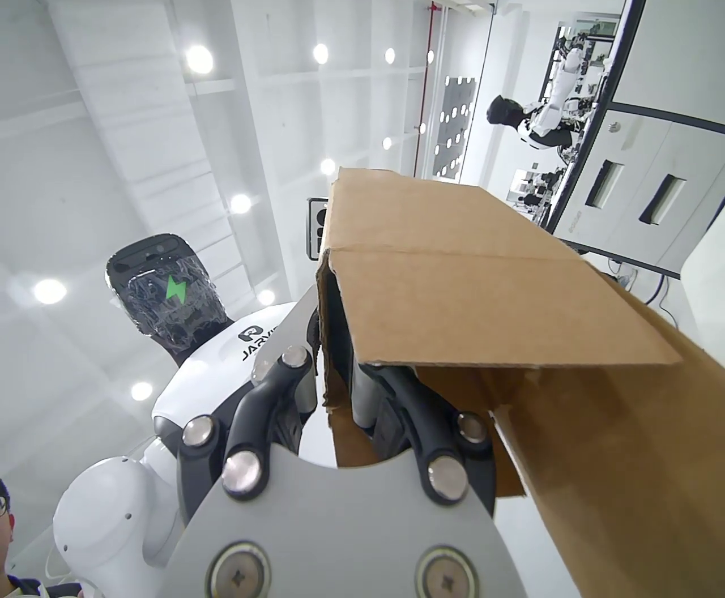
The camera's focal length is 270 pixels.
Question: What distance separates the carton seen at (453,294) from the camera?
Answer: 10 cm

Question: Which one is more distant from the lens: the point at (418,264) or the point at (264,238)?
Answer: The point at (264,238)

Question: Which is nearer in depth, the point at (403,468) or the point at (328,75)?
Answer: The point at (403,468)

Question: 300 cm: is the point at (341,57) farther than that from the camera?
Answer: Yep

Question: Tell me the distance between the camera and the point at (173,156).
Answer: 354 cm

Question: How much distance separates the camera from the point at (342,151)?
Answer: 556 cm

